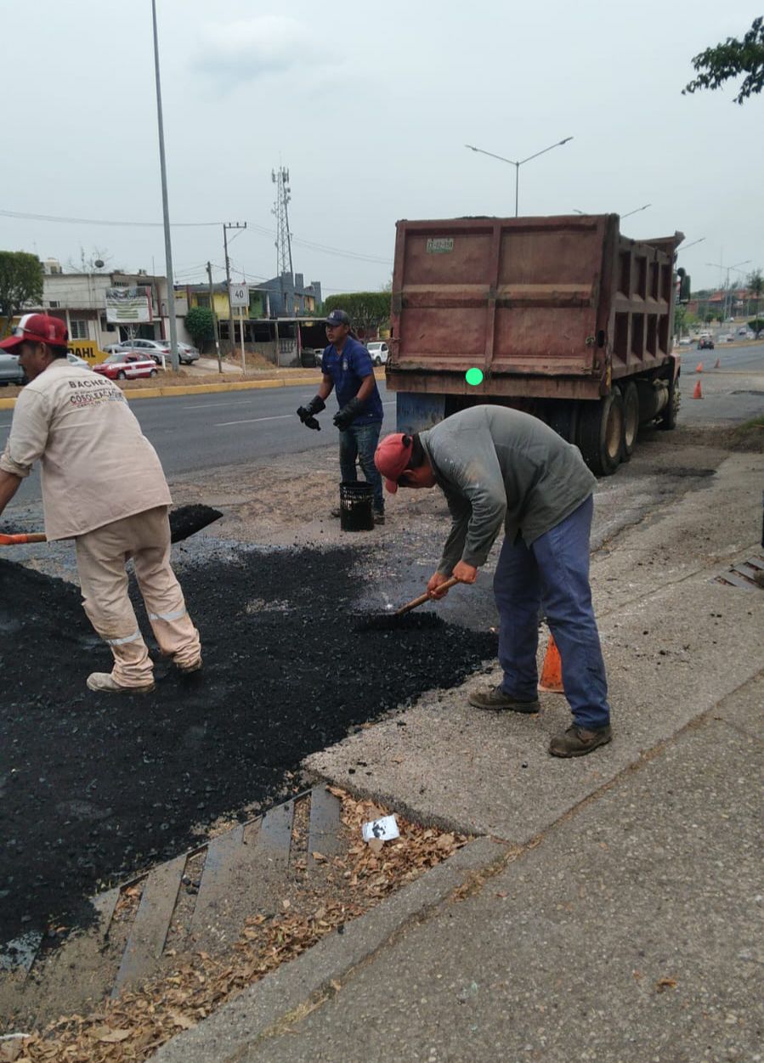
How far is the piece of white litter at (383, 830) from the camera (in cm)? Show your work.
Edge pixels: (361, 828), (399, 828)
True size ≈ 13.5 cm
Size in pixels = 399 − 361 = 38 px
Focal length ≈ 890 px
Distance from the camera = focal length × true size / size in pixels = 890 × 13.5 / 38 = 316.2 cm
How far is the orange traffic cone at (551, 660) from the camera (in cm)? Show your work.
Edge pixels: (550, 634), (550, 692)
True size ≈ 28.1 cm
Size in pixels = 692 − 634 = 58 px
Distance from the camera = focal length × true size / size in pixels = 890 × 28.1 / 58 = 431.2 cm
